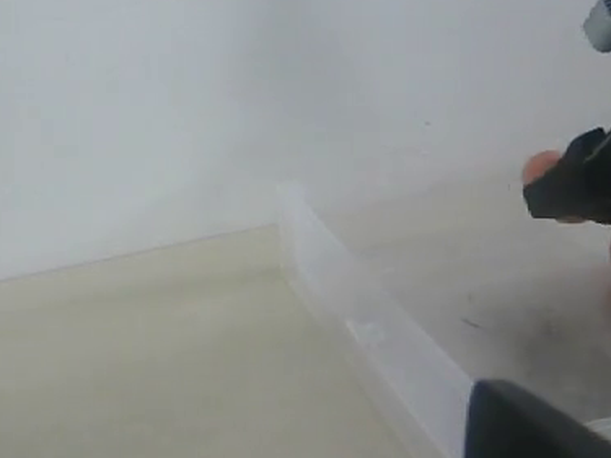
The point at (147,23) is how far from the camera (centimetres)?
55.9 cm.
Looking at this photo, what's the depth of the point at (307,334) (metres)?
0.524 m.
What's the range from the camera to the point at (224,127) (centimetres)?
61.4 cm.
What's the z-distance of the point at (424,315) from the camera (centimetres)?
53.5 cm.
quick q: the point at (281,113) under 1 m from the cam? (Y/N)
Y.
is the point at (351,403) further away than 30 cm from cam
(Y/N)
Y.
